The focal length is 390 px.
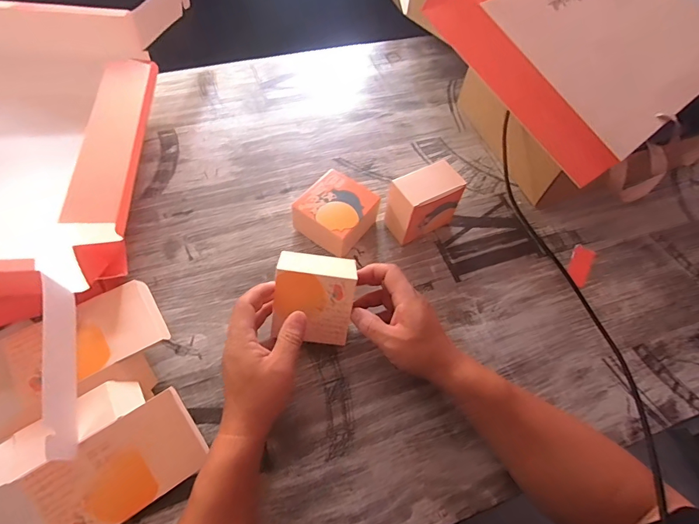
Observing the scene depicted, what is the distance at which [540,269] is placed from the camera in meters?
0.548

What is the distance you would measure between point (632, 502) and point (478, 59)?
53.5 cm

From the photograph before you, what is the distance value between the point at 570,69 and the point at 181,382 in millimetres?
750

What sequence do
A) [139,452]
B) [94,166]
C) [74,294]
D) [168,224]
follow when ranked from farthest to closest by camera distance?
[168,224] → [94,166] → [74,294] → [139,452]

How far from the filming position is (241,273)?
1.694 feet

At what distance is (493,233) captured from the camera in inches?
22.65

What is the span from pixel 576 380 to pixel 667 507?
0.153 metres

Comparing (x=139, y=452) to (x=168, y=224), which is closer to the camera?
(x=139, y=452)

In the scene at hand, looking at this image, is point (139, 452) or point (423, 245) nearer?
point (139, 452)

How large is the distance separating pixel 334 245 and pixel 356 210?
0.055 m

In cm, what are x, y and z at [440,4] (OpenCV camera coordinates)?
(12.6, -35.6, 54.2)

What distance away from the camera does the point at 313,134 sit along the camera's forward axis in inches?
26.01

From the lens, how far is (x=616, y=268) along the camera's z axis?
1.840 feet

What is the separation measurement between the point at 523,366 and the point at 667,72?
0.509 metres

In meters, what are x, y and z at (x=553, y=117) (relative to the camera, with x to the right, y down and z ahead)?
(0.266, -0.189, 0.511)

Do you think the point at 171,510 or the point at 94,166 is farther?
the point at 94,166

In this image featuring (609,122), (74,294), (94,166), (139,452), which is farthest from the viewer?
(609,122)

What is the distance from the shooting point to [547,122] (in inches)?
20.45

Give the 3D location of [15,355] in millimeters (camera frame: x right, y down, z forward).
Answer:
(-334, 93, 391)

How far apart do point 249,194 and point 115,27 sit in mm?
320

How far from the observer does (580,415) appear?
18.04 inches

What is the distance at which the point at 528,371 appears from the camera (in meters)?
0.473

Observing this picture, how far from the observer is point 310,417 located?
431 mm
